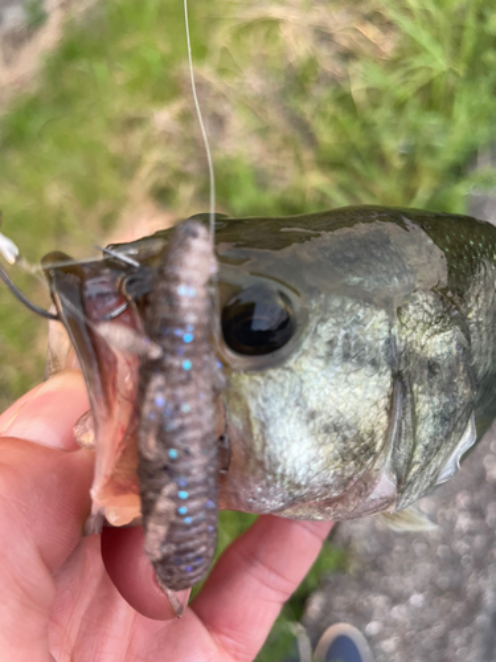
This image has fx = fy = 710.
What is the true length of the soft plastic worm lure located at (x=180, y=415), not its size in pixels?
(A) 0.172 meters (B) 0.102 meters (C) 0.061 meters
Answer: (C)
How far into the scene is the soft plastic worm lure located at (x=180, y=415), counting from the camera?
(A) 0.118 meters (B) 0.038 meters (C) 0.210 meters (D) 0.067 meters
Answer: (A)
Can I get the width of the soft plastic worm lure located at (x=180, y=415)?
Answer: 0.012 meters
